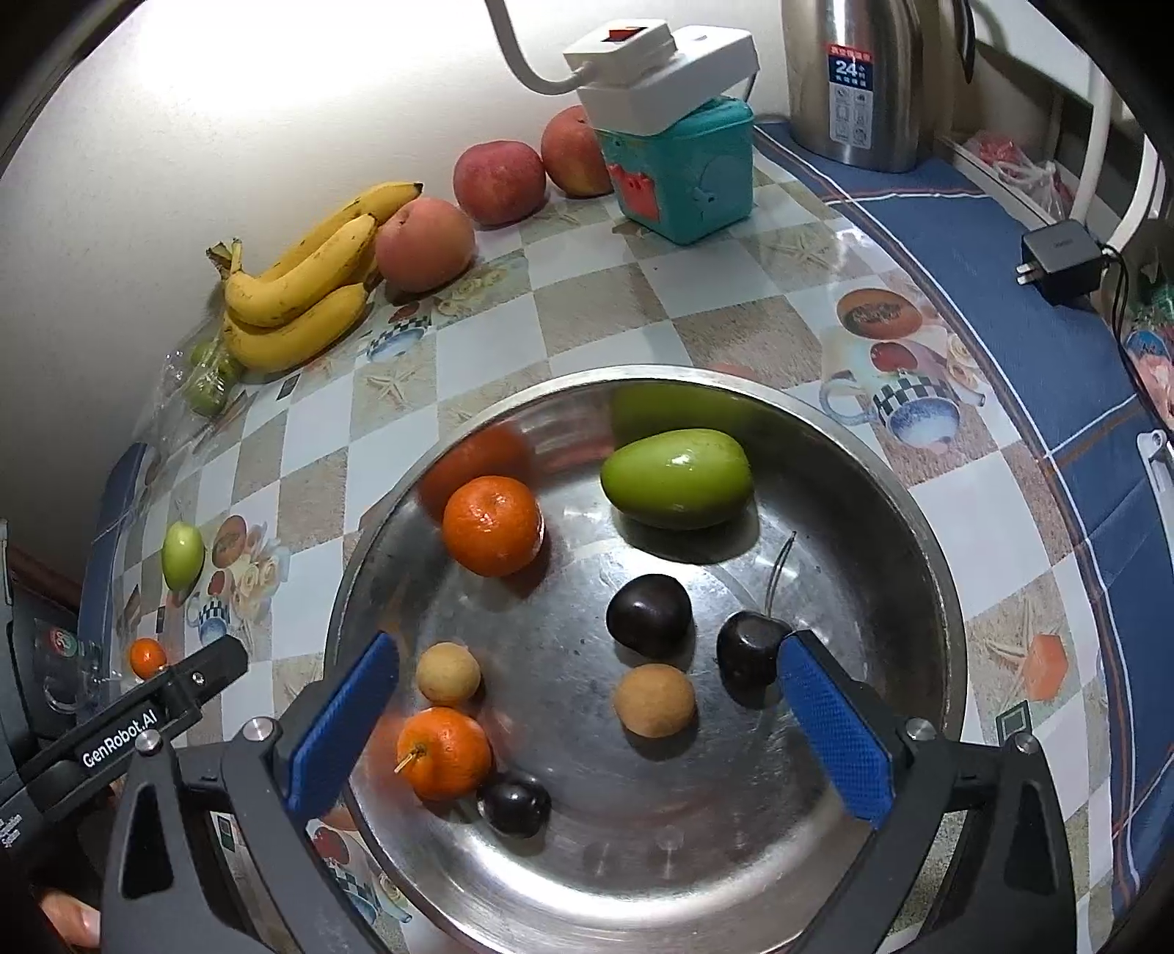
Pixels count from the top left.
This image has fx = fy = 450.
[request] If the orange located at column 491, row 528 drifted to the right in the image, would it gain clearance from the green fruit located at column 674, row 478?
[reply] No.
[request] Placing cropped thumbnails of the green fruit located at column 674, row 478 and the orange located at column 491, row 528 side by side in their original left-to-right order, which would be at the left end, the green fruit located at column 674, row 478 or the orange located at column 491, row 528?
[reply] The orange.
